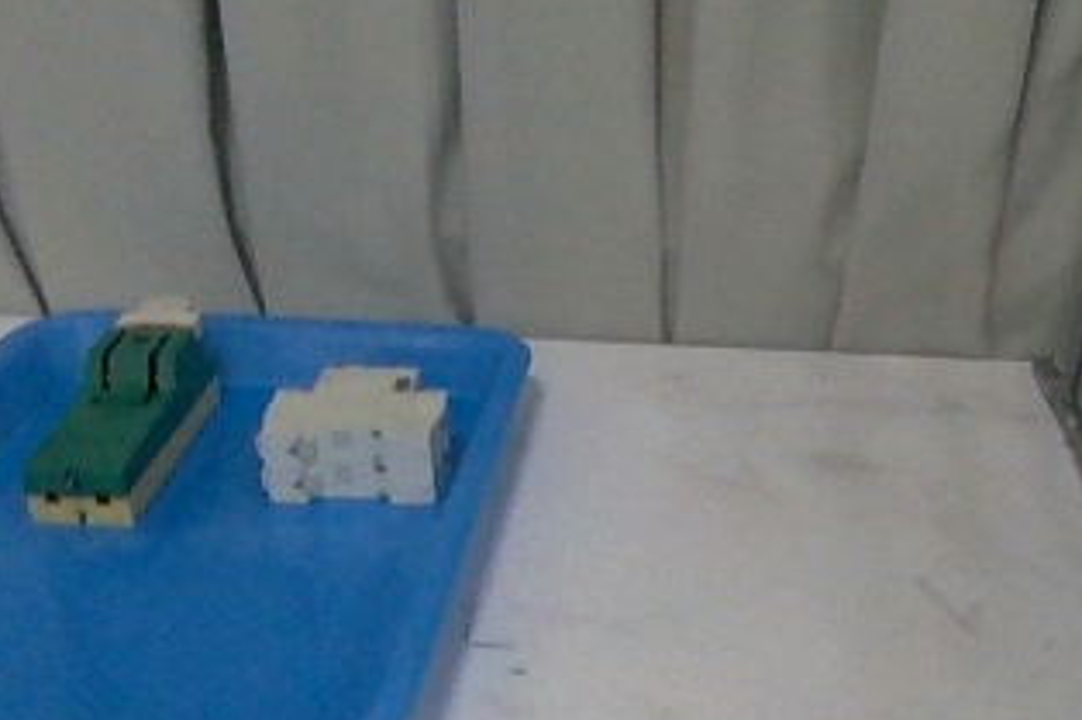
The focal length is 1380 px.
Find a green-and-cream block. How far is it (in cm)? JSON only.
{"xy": [125, 408], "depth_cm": 62.5}
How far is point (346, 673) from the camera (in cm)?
50.8
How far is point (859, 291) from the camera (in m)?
0.720
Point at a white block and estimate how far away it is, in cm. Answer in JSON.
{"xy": [360, 435], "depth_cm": 59.0}
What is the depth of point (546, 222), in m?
0.701
